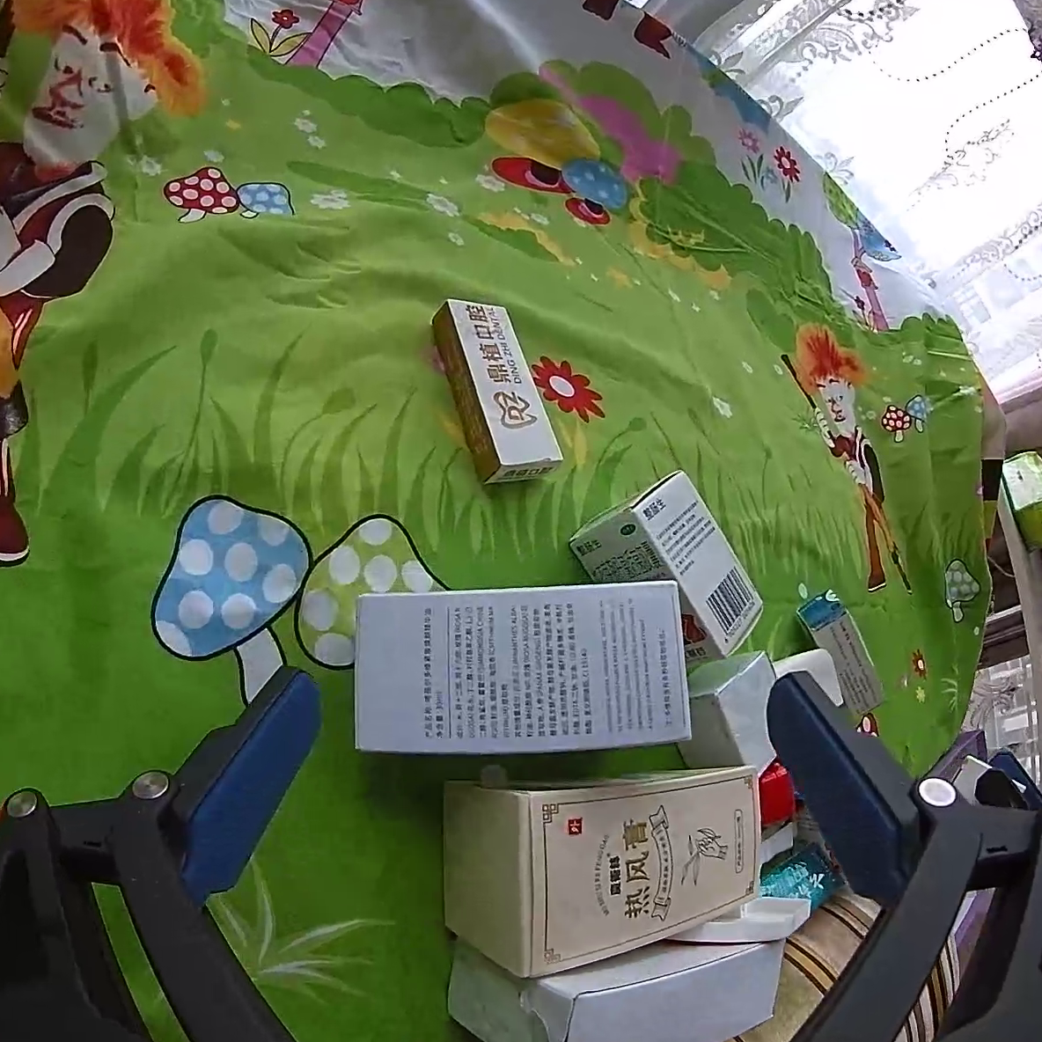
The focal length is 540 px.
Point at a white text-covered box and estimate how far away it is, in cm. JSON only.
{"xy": [520, 667], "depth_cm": 12.7}
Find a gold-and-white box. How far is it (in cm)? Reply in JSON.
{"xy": [498, 390], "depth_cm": 20.5}
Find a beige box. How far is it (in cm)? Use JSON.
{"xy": [604, 856], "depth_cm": 11.8}
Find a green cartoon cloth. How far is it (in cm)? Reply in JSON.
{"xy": [216, 399], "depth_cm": 15.4}
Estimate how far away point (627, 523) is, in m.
0.191
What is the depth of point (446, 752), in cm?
11.9
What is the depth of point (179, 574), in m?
0.129
